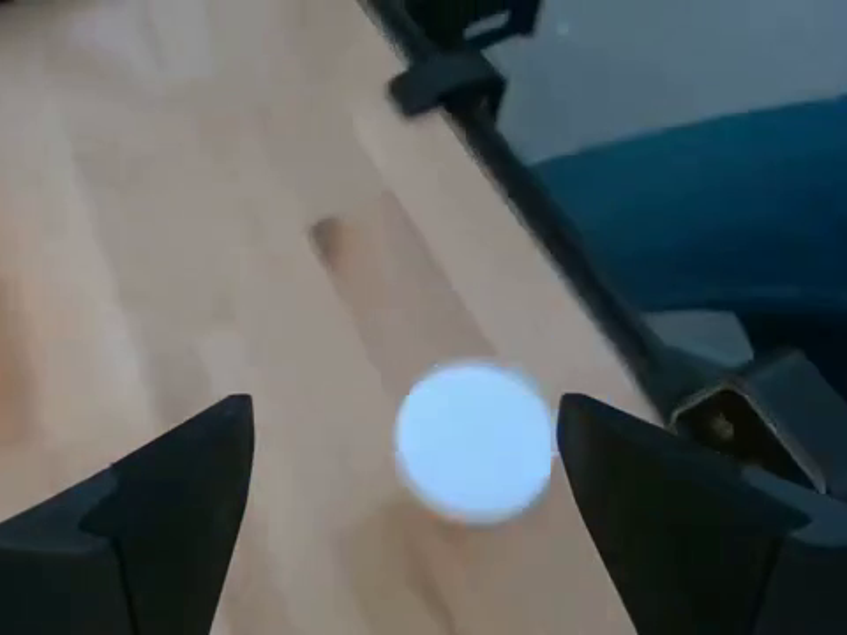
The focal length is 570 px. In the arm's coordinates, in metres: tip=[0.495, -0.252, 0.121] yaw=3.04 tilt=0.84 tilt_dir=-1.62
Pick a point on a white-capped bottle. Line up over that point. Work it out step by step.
White-capped bottle: at (477, 443)
Spot straight below the gripper: (408, 484)
Offset right in the image ≈ 0.019 m
Offset up in the image ≈ 0.011 m
Image right, in the arm's axes = (cos(yaw), sin(yaw)) = (cos(3.04), sin(3.04)) = (-0.995, 0.101)
Image up, in the arm's axes = (-sin(yaw), cos(yaw)) = (-0.101, -0.995)
Move = offset right * image right + offset up * image up = 0.019 * (-0.995, 0.101) + 0.011 * (-0.101, -0.995) = (-0.020, -0.009) m
Goal = tip + move = (0.495, -0.252) + (-0.020, -0.009) = (0.475, -0.261) m
Length of the move = sqrt((-0.020)^2 + (-0.009)^2) = 0.022 m
Lined up before moving (within 0.02 m)? 0.022 >= 0.02, so no
